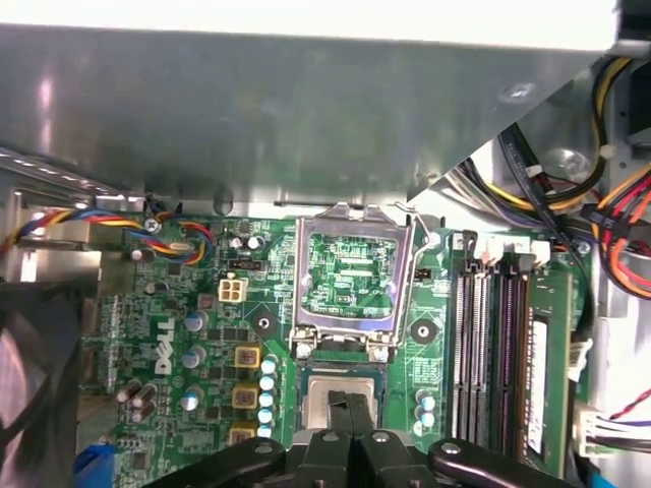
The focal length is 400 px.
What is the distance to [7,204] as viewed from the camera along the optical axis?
0.481 feet

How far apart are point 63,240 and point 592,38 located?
7.21 inches

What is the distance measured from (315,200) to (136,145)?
0.296 ft

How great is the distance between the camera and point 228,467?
0.09 metres

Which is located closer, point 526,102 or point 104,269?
point 526,102

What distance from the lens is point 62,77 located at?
0.07 m

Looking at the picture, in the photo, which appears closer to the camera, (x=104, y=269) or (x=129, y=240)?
(x=104, y=269)

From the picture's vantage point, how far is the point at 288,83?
0.07 meters

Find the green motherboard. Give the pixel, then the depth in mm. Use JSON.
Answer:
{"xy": [184, 337], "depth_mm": 190}

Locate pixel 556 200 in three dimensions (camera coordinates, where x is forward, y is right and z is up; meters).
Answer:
(0.182, 0.105, 0.022)

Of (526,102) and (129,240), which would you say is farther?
(129,240)

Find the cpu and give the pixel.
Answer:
(323,390)

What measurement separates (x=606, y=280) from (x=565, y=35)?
0.612 feet

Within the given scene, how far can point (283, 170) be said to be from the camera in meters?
0.13

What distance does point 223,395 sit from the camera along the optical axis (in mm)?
189

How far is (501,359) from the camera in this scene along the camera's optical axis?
18.3 centimetres

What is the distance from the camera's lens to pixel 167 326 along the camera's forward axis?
0.623 ft

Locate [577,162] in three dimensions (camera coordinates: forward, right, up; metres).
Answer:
(0.205, 0.129, 0.045)

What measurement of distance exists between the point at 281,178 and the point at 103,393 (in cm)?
13.5
